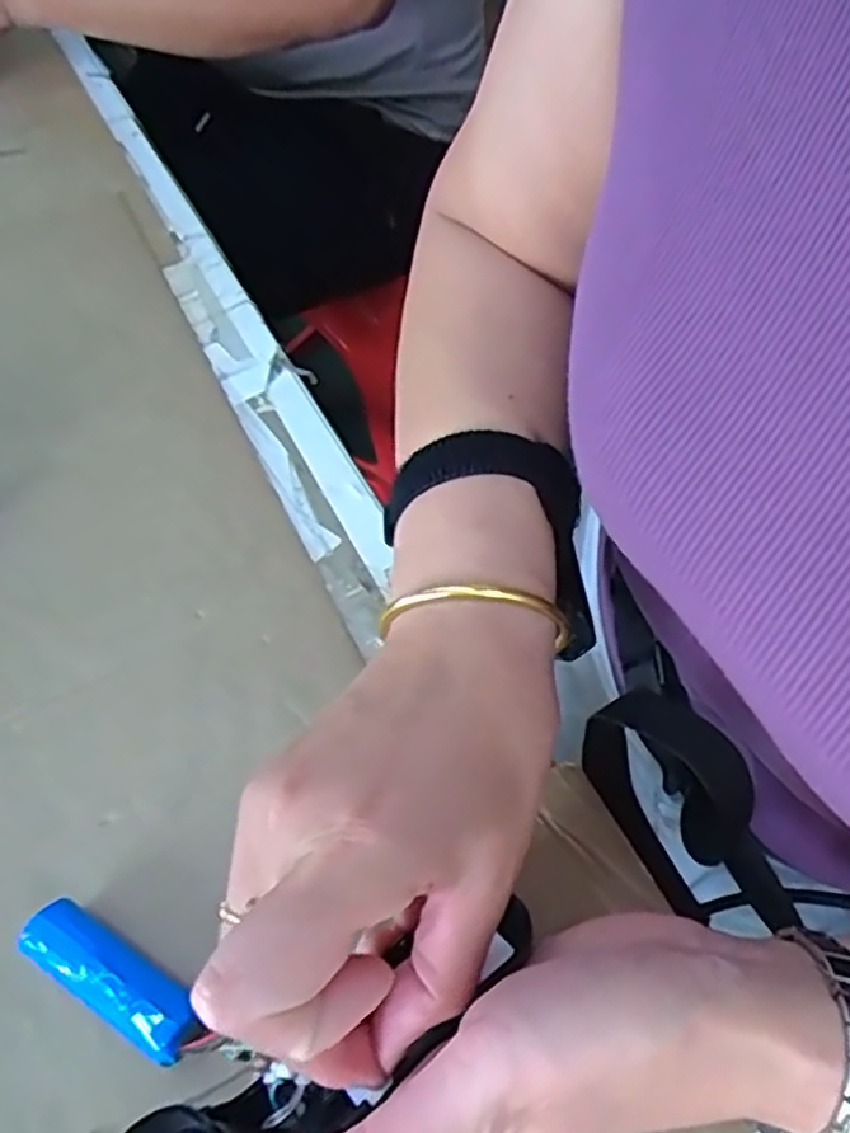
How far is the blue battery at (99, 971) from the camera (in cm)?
29.7
